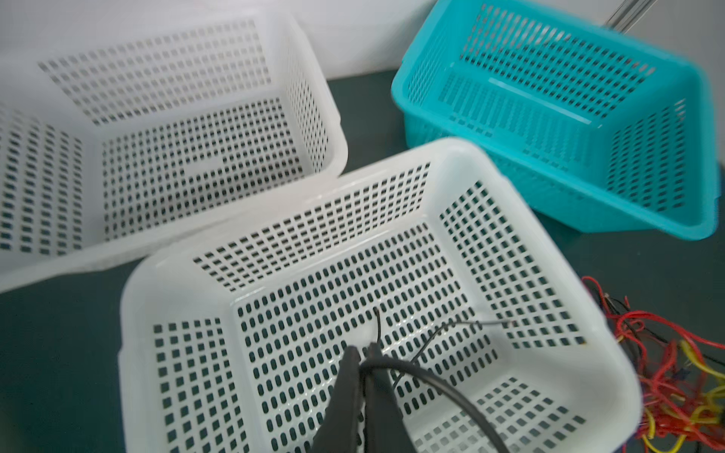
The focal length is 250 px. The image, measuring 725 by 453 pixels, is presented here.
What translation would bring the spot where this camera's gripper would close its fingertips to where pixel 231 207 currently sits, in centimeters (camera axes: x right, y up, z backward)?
(-11.3, 6.0, -13.1)

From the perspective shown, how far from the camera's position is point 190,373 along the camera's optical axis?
21.5 cm

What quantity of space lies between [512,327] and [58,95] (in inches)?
23.40

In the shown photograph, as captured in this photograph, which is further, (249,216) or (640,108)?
(640,108)

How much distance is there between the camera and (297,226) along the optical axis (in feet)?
0.84

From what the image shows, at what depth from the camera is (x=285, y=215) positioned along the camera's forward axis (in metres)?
0.23

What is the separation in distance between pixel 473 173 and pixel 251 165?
286 millimetres

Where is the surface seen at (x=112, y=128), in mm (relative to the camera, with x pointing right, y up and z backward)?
(-349, 120, -360)

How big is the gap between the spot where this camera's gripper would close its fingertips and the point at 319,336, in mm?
208

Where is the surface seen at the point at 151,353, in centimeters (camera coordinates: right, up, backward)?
(-15.5, -9.4, -19.0)

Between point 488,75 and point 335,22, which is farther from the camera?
point 488,75

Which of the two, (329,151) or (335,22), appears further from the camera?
(335,22)

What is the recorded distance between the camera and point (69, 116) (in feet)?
1.07

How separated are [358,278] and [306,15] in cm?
34.3

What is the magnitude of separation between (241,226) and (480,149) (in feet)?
0.82

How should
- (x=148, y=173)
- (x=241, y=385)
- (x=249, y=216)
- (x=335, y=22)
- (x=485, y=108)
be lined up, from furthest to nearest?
(x=485, y=108) > (x=335, y=22) > (x=148, y=173) > (x=241, y=385) > (x=249, y=216)

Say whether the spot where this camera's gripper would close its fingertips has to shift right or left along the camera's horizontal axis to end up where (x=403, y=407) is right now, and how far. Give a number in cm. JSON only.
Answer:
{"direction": "right", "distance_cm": 4.8}

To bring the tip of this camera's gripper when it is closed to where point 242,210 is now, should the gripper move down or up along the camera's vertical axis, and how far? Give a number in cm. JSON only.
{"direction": "up", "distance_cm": 5.7}

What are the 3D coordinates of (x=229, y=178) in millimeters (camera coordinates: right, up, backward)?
(-178, 52, -351)

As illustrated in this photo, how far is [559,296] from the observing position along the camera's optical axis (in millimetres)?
224

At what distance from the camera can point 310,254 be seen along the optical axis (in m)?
0.30

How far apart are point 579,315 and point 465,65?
399 mm

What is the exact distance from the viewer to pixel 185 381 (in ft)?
0.68

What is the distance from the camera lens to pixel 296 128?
377 mm

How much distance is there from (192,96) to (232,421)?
1.274 feet

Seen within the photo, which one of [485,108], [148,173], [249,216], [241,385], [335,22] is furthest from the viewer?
[485,108]

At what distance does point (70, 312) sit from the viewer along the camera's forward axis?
0.28 metres
